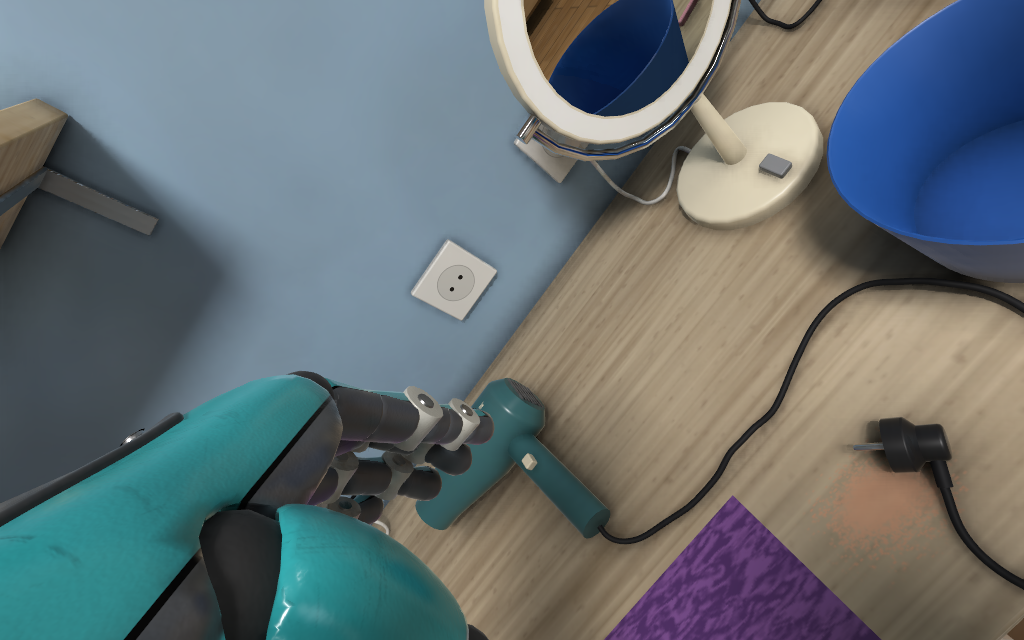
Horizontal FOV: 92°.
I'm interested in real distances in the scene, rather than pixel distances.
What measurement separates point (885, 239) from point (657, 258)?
0.220 metres

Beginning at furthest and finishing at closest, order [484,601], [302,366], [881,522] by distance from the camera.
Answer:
[302,366]
[484,601]
[881,522]

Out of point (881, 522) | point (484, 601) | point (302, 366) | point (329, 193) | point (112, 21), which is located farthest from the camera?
point (302, 366)

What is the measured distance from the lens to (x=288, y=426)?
68 millimetres

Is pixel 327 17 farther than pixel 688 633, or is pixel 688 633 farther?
pixel 327 17

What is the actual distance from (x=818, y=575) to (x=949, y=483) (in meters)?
0.107

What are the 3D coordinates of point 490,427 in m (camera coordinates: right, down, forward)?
(-0.006, 0.029, 0.133)

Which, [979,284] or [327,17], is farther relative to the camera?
[327,17]

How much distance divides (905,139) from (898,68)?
5.6 cm

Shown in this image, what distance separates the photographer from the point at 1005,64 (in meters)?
0.356

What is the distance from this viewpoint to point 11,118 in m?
0.341

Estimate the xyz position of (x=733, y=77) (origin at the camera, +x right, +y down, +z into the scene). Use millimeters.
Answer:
(274, -300, 613)

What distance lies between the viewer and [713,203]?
20.92 inches

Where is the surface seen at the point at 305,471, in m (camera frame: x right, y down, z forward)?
(-0.027, 0.020, 0.065)

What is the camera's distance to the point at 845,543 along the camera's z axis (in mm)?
354

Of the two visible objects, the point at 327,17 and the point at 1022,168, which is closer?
the point at 1022,168

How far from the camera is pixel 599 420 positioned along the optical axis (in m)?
0.550

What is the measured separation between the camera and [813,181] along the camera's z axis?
1.584 feet

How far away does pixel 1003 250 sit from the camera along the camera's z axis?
27.9 centimetres

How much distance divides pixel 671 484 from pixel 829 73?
45.4 cm

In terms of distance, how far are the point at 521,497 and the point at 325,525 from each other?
56.4 cm

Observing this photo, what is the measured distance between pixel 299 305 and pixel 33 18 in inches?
12.28

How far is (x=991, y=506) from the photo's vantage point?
31.1cm
